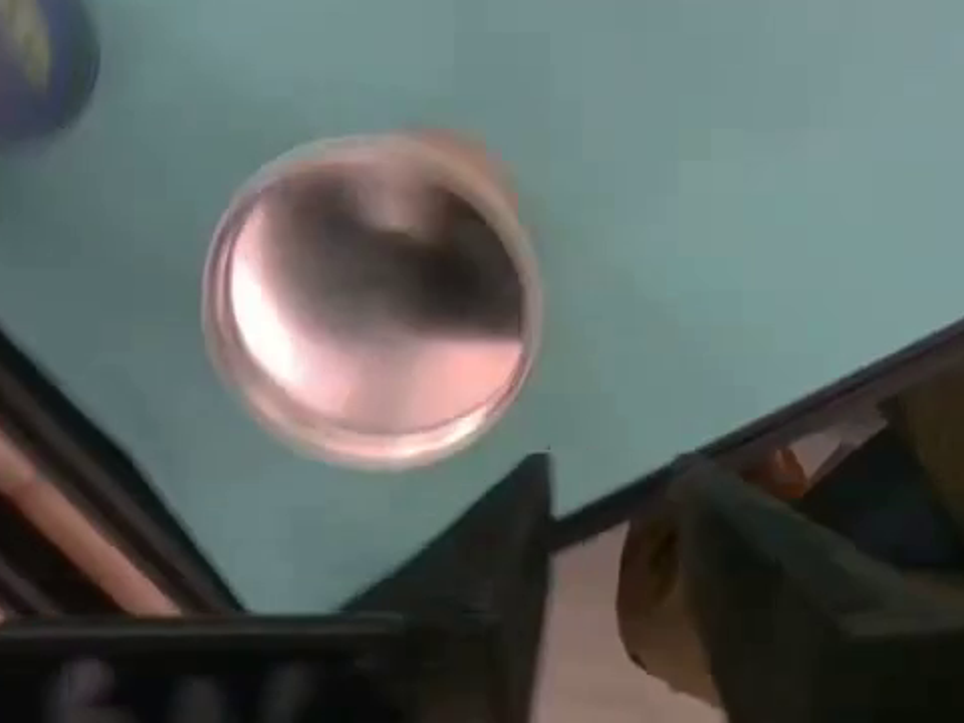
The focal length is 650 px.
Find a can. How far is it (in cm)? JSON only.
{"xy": [374, 296], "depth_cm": 13.2}
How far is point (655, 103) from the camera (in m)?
0.214
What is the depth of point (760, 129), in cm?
22.2
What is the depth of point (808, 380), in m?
0.262
